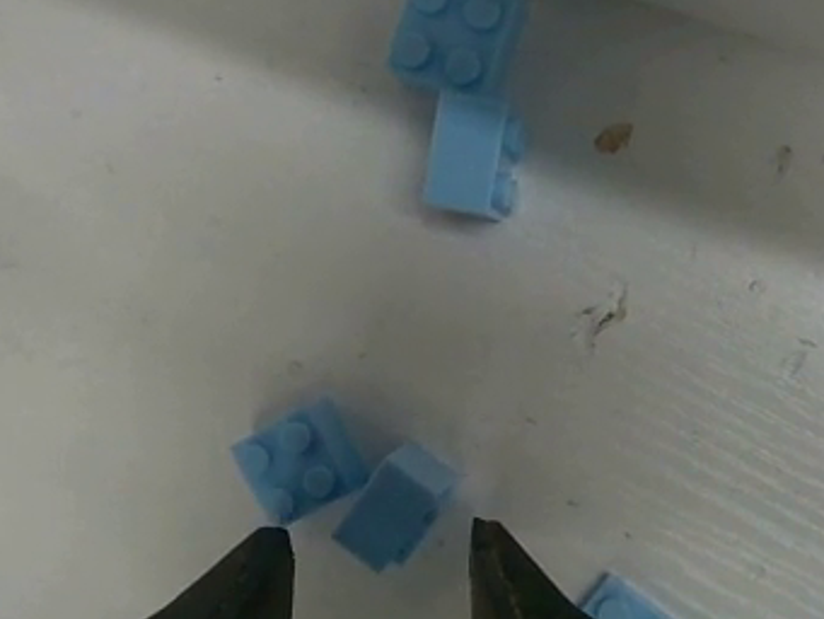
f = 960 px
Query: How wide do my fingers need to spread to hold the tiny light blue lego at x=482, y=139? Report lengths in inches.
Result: I'd estimate 0.5 in.
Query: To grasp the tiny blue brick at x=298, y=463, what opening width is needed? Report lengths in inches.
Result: Close to 0.7 in.
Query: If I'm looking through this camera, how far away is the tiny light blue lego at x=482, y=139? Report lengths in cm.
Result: 13.3 cm.
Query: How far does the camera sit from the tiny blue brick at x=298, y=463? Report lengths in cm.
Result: It's about 15.6 cm away.
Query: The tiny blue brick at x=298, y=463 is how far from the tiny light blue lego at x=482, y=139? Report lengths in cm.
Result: roughly 5.9 cm
